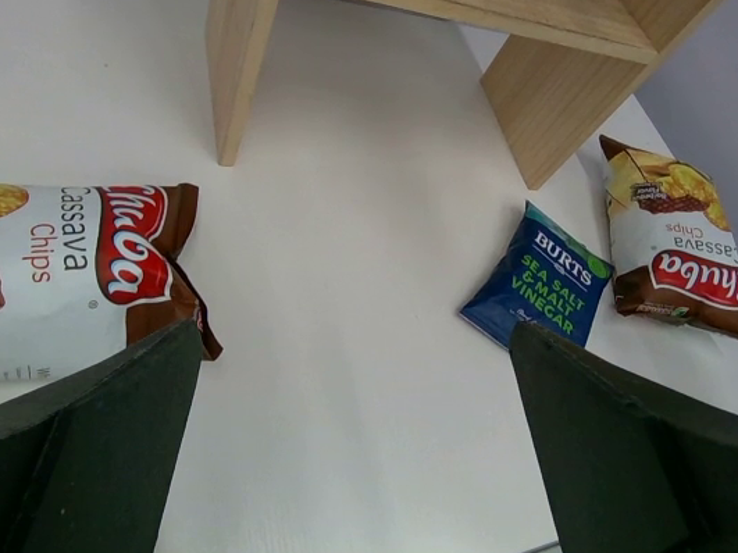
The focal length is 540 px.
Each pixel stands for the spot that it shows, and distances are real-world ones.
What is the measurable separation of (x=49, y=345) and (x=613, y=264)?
59.4cm

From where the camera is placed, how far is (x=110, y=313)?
1.143 ft

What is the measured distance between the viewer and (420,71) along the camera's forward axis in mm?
726

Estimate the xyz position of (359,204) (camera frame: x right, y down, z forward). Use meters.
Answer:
(-0.010, -0.075, 0.564)

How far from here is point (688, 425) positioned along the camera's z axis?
78mm

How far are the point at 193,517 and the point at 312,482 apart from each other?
8.6 centimetres

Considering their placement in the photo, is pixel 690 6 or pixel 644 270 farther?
pixel 644 270

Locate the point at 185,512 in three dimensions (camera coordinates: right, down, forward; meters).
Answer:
(-0.124, 0.159, 0.366)

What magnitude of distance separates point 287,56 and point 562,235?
0.384 m

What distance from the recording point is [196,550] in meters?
0.357

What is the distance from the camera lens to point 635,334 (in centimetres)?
62.1

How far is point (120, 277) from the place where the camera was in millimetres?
345

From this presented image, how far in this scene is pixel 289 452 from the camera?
1.349ft

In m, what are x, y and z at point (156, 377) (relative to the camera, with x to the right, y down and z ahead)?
(-0.046, 0.022, 0.117)

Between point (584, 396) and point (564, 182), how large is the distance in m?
0.673

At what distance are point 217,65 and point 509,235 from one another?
365mm

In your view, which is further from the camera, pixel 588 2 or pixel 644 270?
pixel 644 270

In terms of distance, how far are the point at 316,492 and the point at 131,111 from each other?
0.387m

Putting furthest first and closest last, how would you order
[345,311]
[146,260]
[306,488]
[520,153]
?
[520,153] → [345,311] → [306,488] → [146,260]

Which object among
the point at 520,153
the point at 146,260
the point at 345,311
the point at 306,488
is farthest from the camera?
the point at 520,153

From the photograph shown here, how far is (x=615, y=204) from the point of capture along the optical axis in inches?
27.03

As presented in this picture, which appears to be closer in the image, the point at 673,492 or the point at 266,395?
the point at 673,492

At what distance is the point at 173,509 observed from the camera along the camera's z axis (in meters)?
0.364
